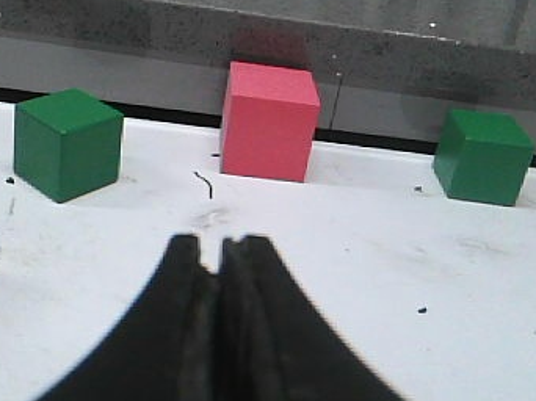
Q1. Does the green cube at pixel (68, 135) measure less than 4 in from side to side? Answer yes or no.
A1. Yes

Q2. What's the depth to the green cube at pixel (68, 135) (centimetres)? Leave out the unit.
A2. 44.5

